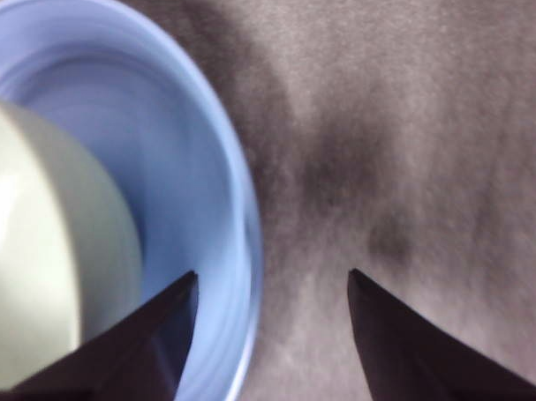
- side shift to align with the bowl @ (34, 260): left 3.3 inches
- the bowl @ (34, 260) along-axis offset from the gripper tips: 0.7 inches
